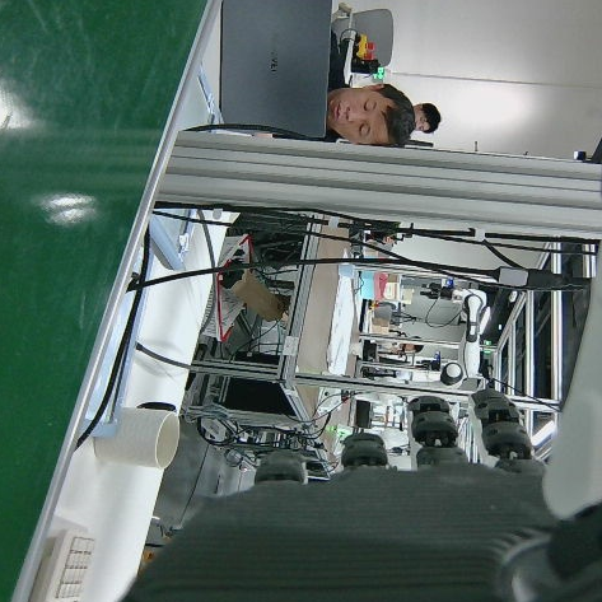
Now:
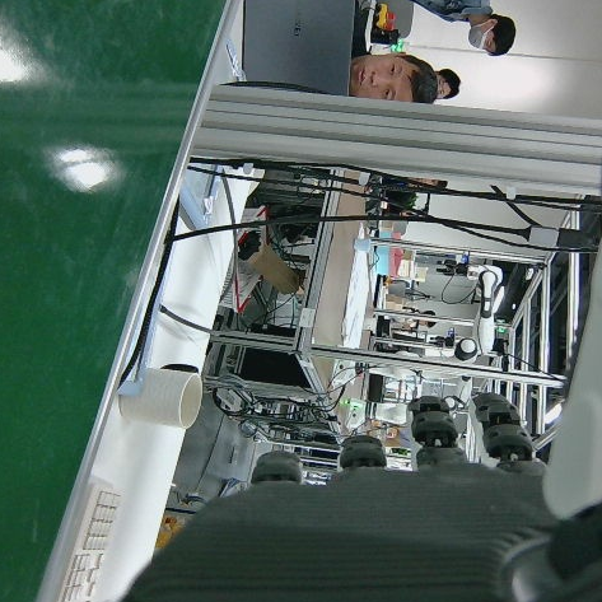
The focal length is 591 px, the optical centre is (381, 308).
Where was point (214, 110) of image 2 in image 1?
[180, 156]
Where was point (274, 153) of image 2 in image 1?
[246, 198]
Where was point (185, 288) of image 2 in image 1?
[162, 324]
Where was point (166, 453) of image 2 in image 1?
[143, 494]
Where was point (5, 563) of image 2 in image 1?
out of view
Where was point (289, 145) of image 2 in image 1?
[258, 190]
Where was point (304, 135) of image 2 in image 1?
[273, 180]
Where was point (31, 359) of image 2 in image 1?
out of view
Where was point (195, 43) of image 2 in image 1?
[154, 101]
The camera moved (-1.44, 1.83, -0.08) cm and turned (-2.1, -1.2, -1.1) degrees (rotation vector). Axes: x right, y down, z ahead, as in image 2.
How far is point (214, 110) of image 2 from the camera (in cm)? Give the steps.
Match in image 1: (180, 156)
Lens distortion: small
Corrected for the turn = (180, 156) rotated by (2.1, 1.2, 1.1) degrees = (195, 130)
Shift in y = 130 − 110 = 20 px
Pixels from centre = 130 − 308 = -178 px
Depth = (focal length × move down − pixels from centre × move ahead) ÷ shift = (591 × 1.83 − (-178) × (-0.08)) ÷ 20 = (1081.53 − 14.24) ÷ 20 = 1067.29 ÷ 20 = 53.4 cm
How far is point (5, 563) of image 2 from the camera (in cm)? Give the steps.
Match in image 1: out of view, so can't triangulate
Depth ≈ 22.8 cm
